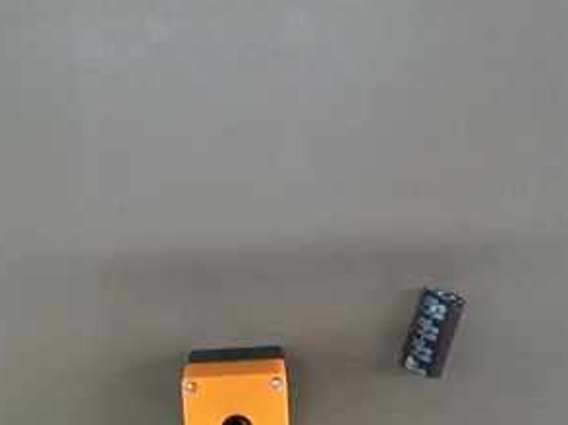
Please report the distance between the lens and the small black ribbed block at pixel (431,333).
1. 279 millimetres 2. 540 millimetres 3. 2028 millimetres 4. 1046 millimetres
2

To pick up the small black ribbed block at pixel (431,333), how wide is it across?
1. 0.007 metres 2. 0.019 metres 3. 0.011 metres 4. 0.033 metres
4

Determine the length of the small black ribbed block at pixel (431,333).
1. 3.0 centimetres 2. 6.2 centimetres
2

